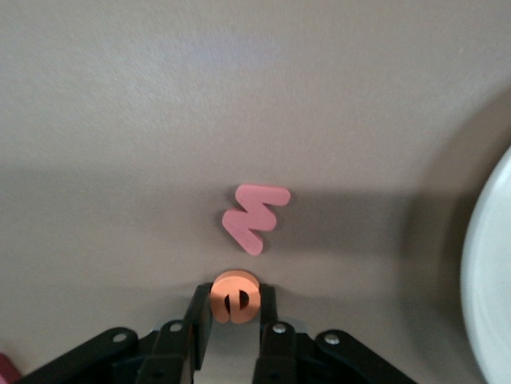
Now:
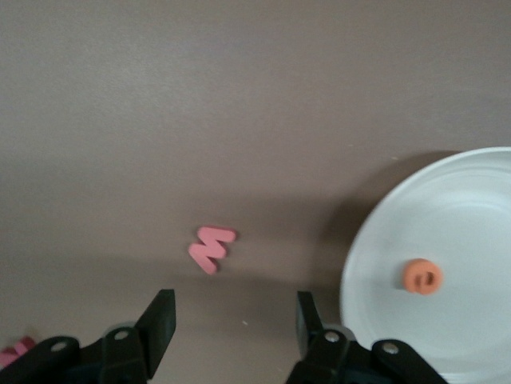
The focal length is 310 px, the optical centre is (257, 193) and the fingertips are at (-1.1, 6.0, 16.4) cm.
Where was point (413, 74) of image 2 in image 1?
out of view
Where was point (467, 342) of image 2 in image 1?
out of view
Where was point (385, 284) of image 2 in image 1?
out of view
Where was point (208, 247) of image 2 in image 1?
[251, 214]
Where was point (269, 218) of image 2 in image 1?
[338, 169]
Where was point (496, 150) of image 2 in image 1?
out of view
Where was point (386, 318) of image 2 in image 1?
out of view
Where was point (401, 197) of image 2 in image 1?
out of view
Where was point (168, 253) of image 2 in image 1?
[192, 228]
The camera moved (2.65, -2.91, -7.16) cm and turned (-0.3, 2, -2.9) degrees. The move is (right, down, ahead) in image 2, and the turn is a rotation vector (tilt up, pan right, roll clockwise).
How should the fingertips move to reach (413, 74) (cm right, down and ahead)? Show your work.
Match in image 1: out of view, so can't triangulate
Estimated depth: about 21.1 cm
Right of the camera = (x - centre x) * depth / focal length = (413 - 257) * 21.1 / 310 = 10.6 cm
Down from the camera = (y - centre y) * depth / focal length = (74 - 193) * 21.1 / 310 = -8.1 cm
From the fingertips = (right, down, depth) - fingertips = (10.6, -8.1, 21.1) - (-1.1, 6.0, 16.4) = (11.7, -14.1, 4.7) cm
Is that point where the fingertips would close? no
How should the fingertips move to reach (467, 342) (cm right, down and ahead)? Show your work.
Match in image 1: out of view, so can't triangulate
Estimated depth: about 23.5 cm
Right of the camera: about 16.1 cm
Down from the camera: about 11.4 cm
From the fingertips = (right, down, depth) - fingertips = (16.1, 11.4, 23.5) - (-1.1, 6.0, 16.4) = (17.2, 5.4, 7.1) cm
Is that point where the fingertips would close? no
